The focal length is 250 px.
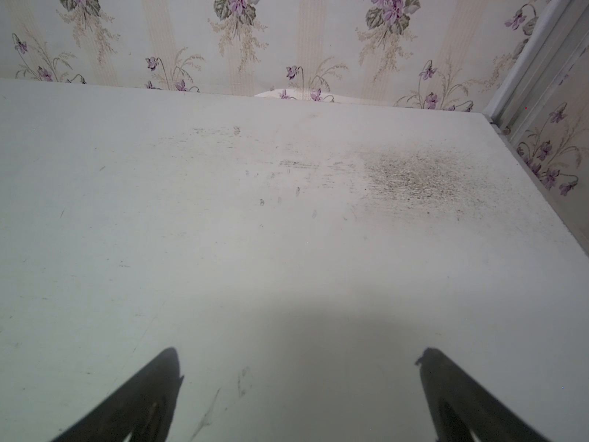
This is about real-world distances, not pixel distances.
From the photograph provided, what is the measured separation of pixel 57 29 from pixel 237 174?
40.6 cm

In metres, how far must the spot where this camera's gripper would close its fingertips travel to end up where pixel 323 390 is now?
0.08

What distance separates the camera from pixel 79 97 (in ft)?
1.25

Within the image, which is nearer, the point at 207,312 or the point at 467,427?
the point at 467,427

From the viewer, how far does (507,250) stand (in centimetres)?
21.8

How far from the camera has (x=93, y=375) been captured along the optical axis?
0.16m

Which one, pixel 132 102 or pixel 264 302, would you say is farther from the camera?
pixel 132 102

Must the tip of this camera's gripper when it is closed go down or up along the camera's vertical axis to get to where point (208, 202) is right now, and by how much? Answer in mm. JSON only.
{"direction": "up", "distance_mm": 67}

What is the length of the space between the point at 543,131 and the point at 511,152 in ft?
0.30

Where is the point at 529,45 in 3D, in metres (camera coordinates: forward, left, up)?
(0.339, -0.328, 0.230)

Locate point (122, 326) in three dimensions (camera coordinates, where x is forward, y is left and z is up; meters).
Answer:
(0.176, 0.120, -0.069)

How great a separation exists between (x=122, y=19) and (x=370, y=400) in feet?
1.79

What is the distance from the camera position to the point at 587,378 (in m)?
0.16

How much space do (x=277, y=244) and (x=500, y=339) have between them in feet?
0.58

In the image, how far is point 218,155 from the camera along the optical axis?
0.30 metres

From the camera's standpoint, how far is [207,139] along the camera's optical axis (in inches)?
12.43

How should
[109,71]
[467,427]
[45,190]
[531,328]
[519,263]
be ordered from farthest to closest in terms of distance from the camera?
[109,71] > [45,190] > [519,263] > [531,328] > [467,427]

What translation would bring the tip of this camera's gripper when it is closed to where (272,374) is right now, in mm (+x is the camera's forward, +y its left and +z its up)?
(64, 14, -41)

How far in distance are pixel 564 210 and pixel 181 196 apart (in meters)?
0.47

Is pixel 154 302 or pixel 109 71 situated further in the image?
pixel 109 71

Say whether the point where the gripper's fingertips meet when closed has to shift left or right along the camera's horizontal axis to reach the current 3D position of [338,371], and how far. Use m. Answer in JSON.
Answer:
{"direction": "right", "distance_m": 0.028}

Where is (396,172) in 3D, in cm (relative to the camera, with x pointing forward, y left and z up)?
(28.1, -11.6, 5.2)

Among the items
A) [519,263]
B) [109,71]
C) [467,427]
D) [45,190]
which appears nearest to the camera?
[467,427]

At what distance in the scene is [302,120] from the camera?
0.35m

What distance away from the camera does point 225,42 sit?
383 mm

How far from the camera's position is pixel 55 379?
156 millimetres

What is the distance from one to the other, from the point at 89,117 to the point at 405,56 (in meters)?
0.46
